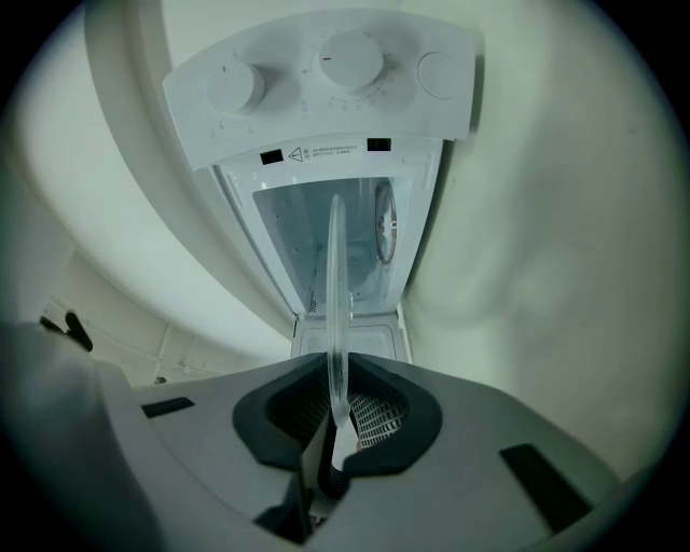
1. I want the one farther from the camera, the spot at (x=378, y=221) or the spot at (x=457, y=260). Tell me briefly.
The spot at (x=378, y=221) is deeper.
2. I want the one farther from the camera, the spot at (x=396, y=347) or the spot at (x=353, y=251). Tell me briefly.
The spot at (x=353, y=251) is deeper.
3. I want the one farther from the camera, the spot at (x=443, y=366) or the spot at (x=298, y=267). Tell me briefly.
The spot at (x=298, y=267) is deeper.
